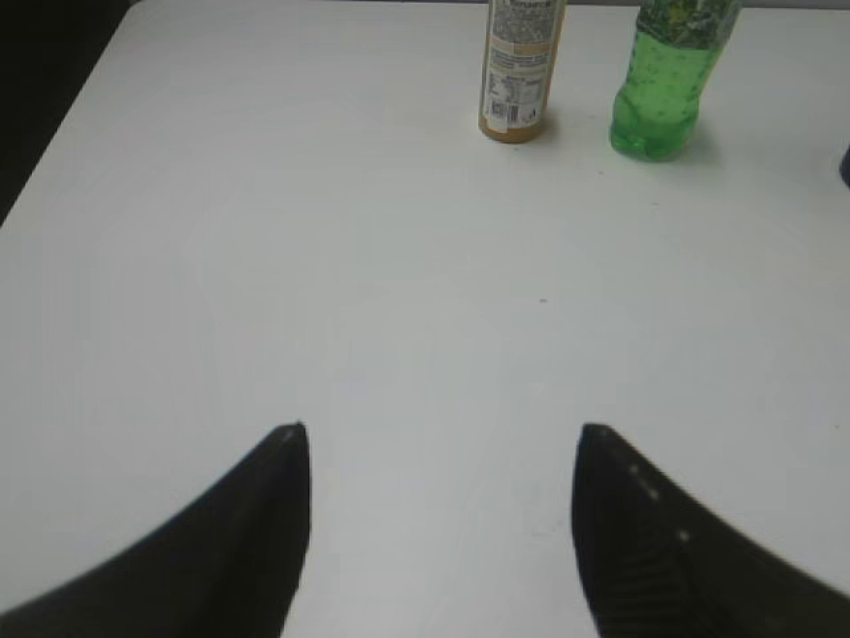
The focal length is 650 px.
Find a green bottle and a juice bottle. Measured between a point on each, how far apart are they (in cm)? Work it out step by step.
Green bottle: pixel (664, 80), depth ≈ 45.0 cm
Juice bottle: pixel (518, 80), depth ≈ 47.1 cm
Difference across the image ≈ 9.7 cm
Depth difference = 47.1 - 45.0 = 2.1 cm
Total distance = sqrt(difference across the image^2 + depth difference^2) = sqrt(9.7^2 + 2.1^2) = 9.9 cm
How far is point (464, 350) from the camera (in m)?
0.398
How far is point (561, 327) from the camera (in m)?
0.409
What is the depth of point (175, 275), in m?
0.434
